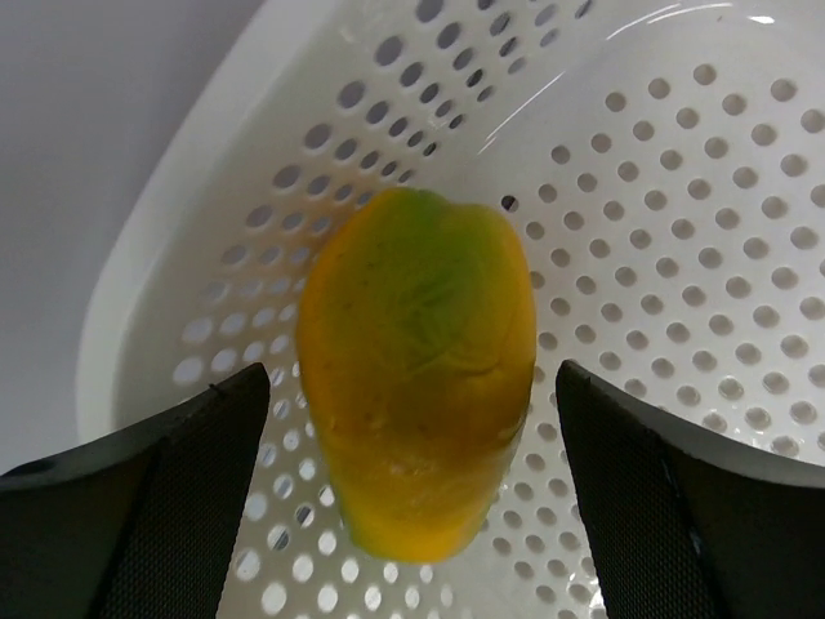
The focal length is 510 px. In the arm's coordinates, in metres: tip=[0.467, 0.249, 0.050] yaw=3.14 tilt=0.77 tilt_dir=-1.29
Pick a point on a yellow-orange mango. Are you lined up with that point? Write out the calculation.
Yellow-orange mango: at (419, 368)
Spot straight below the gripper: (410, 373)
Error right in the image ≈ 0.012 m
Error up in the image ≈ 0.010 m
Image right, in the arm's axes = (cos(yaw), sin(yaw)) = (cos(3.14), sin(3.14)) = (-1.000, 0.002)
Image up, in the arm's axes = (-sin(yaw), cos(yaw)) = (-0.002, -1.000)
Move = error right · image right + error up · image up = 0.012 · (-1.000, 0.002) + 0.010 · (-0.002, -1.000) = (-0.012, -0.010) m
New position = tip + move = (0.467, 0.249) + (-0.012, -0.010) = (0.455, 0.239) m
Distance to move = √((-0.012)² + (-0.010)²) = 0.016 m
Lined up (within 0.02 m)? 0.016 < 0.02, so yes
